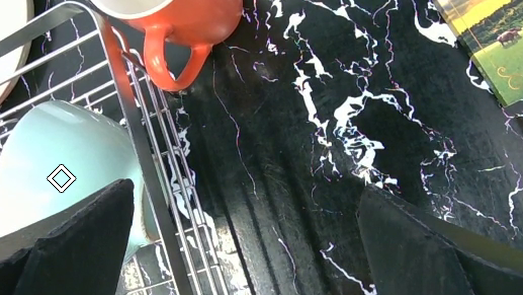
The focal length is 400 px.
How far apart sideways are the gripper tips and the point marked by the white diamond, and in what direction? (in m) 0.089 meters to the left.
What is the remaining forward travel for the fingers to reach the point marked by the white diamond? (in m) 0.030 meters.
